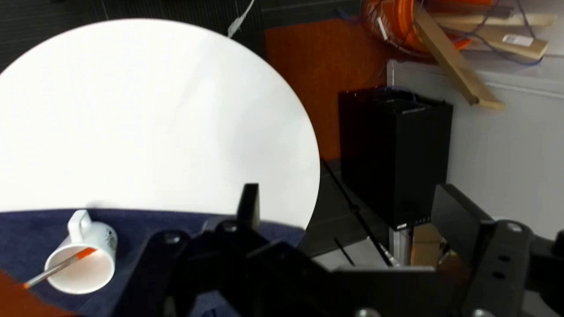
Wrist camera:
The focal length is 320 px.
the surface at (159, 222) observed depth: 60.2 centimetres.
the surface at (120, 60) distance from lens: 50.7 centimetres.
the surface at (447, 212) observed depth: 14.6 centimetres.
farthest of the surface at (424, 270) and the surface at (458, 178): The surface at (458, 178).
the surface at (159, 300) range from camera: 8.1 centimetres.
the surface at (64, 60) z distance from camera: 48.4 centimetres.
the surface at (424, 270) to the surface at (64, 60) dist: 56.6 centimetres.
